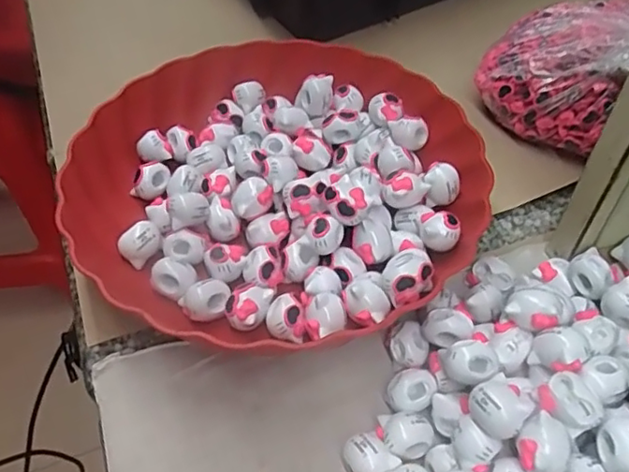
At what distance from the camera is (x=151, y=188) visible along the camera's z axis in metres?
0.386

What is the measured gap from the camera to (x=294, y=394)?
312mm

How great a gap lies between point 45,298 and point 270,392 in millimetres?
1031

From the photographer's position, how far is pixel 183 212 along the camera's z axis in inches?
13.54

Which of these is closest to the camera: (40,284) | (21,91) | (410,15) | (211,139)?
(211,139)

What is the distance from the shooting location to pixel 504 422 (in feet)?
0.830

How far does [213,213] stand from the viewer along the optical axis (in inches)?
14.21

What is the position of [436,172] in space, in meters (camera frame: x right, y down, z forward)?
(0.073, -0.038, 0.357)

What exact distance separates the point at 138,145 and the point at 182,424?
184mm

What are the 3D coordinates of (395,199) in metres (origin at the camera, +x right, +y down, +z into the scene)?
(0.048, -0.022, 0.352)

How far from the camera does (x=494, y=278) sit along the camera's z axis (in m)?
0.337

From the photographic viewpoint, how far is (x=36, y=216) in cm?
104.6

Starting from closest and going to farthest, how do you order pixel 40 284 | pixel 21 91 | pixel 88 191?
pixel 88 191, pixel 21 91, pixel 40 284

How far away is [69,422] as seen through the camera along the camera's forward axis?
0.627m

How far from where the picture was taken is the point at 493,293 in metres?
0.325

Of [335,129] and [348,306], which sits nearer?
[348,306]

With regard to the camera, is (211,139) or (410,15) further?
(410,15)

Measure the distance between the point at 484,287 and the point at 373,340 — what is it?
0.067m

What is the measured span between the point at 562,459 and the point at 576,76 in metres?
0.262

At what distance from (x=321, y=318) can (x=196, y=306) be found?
0.230ft

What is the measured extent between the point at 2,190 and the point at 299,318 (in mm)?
1332

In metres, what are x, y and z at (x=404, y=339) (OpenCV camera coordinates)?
(0.047, 0.054, 0.313)

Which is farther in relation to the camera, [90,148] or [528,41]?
[528,41]
